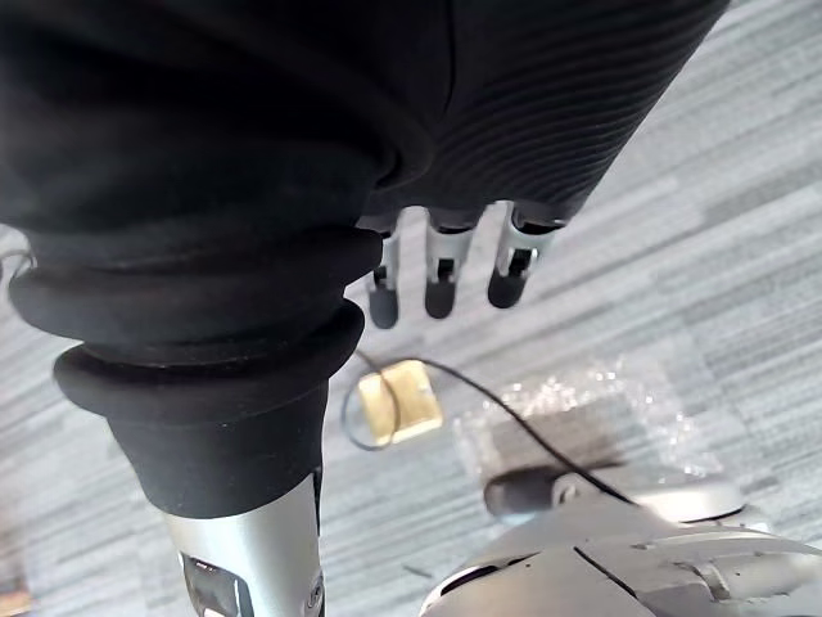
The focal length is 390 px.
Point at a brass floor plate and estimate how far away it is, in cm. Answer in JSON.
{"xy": [420, 414], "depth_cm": 59.1}
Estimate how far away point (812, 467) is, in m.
0.496
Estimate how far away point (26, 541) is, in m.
0.734
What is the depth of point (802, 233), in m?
0.540
